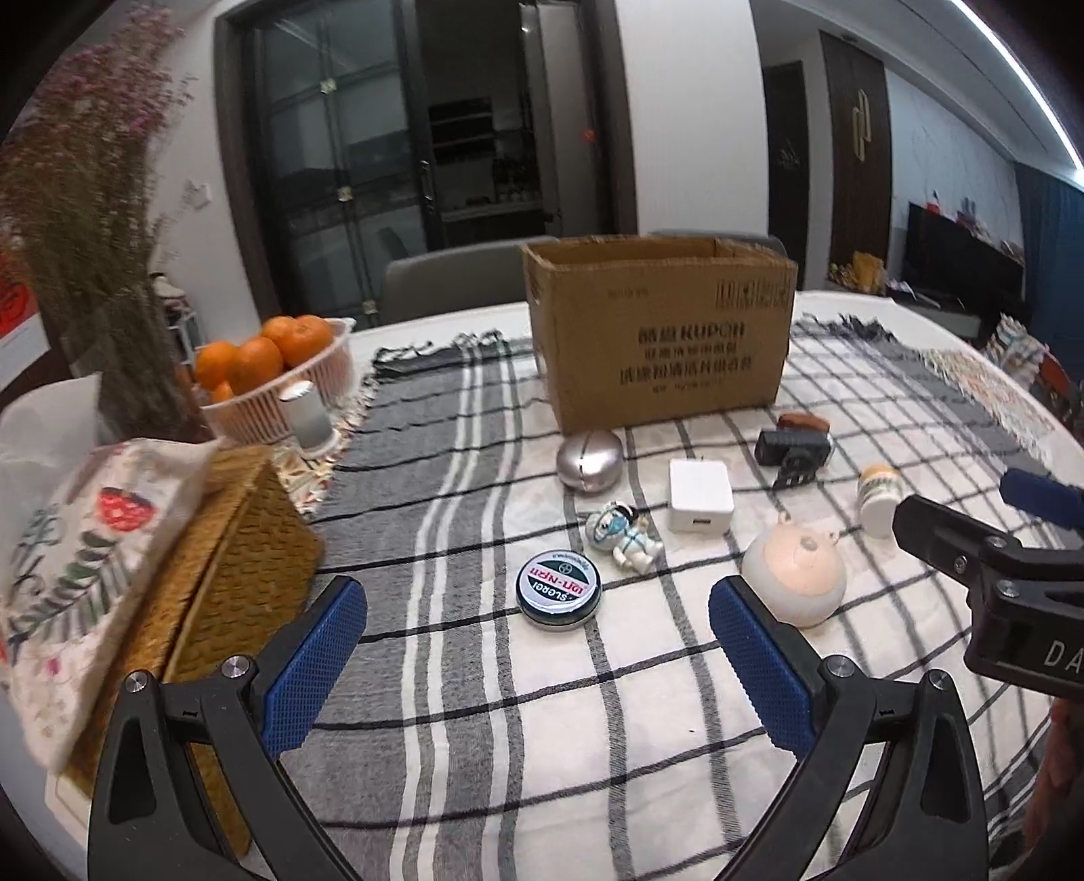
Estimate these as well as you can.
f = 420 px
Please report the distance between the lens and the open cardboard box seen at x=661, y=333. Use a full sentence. The photo places the open cardboard box seen at x=661, y=333 at a depth of 312 mm.
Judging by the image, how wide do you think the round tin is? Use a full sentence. To grasp the round tin, the gripper must open about 48 mm.
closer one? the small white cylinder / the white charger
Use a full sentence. Between the small white cylinder and the white charger, the one more in the foreground is the white charger.
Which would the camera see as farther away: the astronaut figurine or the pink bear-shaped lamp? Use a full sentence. Given the astronaut figurine and the pink bear-shaped lamp, the farther one from the lens is the astronaut figurine.
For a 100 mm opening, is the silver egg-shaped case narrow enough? Yes
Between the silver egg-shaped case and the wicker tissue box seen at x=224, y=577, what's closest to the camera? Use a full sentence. Of the two, the silver egg-shaped case and the wicker tissue box seen at x=224, y=577, the one nearest the camera is the wicker tissue box.
